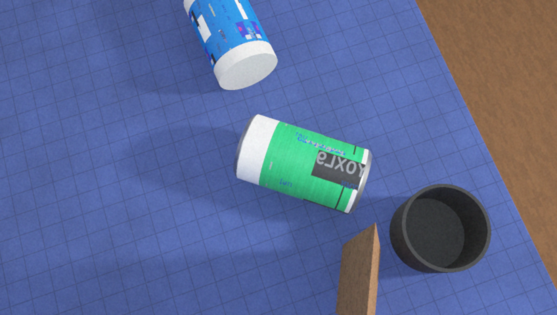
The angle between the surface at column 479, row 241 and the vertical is 1 deg.
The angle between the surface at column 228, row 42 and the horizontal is 18 deg.
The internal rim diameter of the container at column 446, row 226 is 7.3 centimetres.
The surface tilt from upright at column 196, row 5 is 47 deg.
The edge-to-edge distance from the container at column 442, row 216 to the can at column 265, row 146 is 4.0 centimetres.
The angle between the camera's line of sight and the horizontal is 75 deg.
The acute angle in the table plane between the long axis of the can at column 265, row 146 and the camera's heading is 70 deg.
